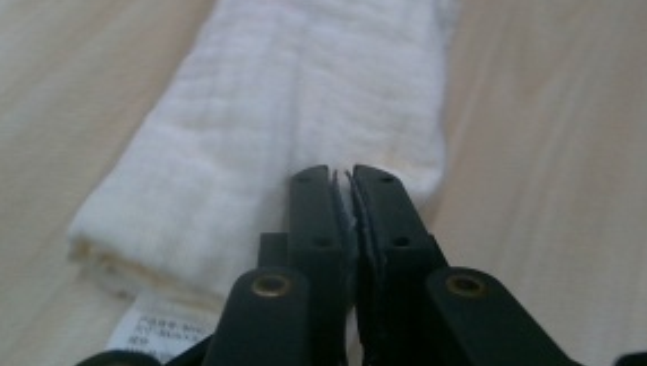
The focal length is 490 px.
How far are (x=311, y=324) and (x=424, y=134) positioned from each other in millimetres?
81

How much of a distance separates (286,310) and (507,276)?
0.258ft

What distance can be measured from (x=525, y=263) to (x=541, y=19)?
96 millimetres

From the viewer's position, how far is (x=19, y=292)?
0.343 ft

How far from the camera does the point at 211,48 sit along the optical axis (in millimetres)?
137

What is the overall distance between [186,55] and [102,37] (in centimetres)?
2.6

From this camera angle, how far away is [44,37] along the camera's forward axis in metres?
0.137

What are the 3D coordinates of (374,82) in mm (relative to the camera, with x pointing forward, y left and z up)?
(139, -14, 28)

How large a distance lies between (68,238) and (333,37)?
9.3 centimetres

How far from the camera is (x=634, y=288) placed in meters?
0.130

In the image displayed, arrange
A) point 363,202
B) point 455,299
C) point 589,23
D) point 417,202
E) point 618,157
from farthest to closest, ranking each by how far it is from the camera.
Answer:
point 589,23
point 618,157
point 417,202
point 363,202
point 455,299

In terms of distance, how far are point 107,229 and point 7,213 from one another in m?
0.026

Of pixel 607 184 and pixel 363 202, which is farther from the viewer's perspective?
pixel 607 184

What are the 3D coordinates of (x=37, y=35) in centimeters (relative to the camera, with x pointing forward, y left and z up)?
(13.7, 8.3, 4.3)

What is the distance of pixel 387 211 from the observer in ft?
0.281

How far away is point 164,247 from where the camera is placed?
0.093 meters

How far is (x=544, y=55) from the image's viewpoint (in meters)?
0.167

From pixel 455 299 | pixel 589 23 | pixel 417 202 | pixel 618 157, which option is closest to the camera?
pixel 455 299

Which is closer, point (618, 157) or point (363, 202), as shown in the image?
point (363, 202)

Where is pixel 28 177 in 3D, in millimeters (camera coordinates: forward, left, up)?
(117, 73, 1)

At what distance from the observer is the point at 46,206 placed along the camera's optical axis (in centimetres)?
11.5

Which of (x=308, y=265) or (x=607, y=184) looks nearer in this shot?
(x=308, y=265)

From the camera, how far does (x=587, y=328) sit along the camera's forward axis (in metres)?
0.122
